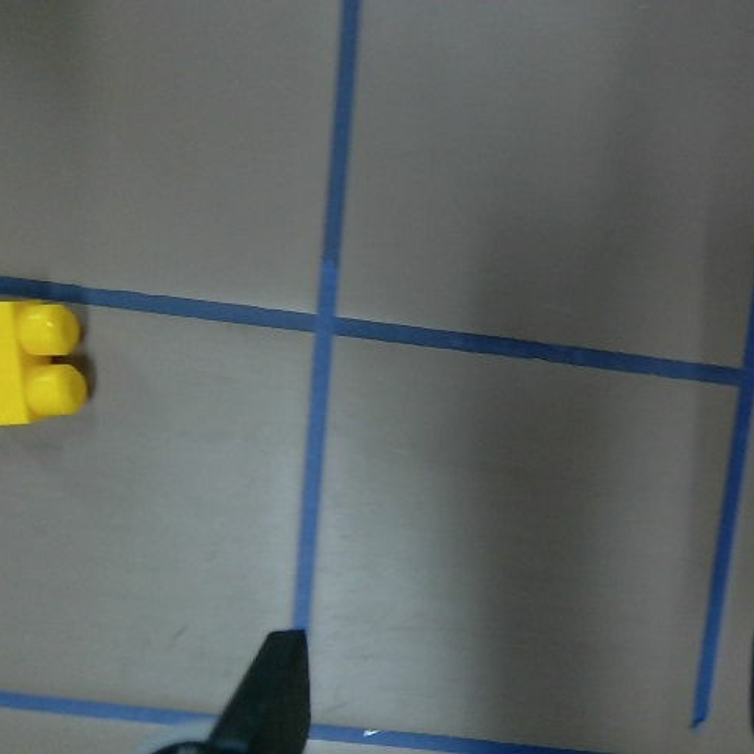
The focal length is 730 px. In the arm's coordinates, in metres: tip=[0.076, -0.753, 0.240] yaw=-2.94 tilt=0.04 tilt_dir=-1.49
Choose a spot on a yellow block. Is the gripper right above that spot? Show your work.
Yellow block: pixel (19, 388)
Going straight down, the gripper lands at: (502, 453)
Error right in the image ≈ -0.242 m
Error up in the image ≈ 0.043 m
Image right, in the arm's axes = (cos(yaw), sin(yaw)) = (cos(-2.94), sin(-2.94)) = (-0.980, -0.200)
Image up, in the arm's axes = (-sin(yaw), cos(yaw)) = (0.200, -0.980)
Move = error right × image right + error up × image up = -0.242 × (-0.980, -0.200) + 0.043 × (0.200, -0.980) = (0.246, 0.006) m
Goal = tip + move = (0.076, -0.753) + (0.246, 0.006) = (0.322, -0.747) m
Length of the move = √(0.246² + 0.006²) = 0.246 m
Lined up (within 0.02 m)? 0.246 ≥ 0.02, so no
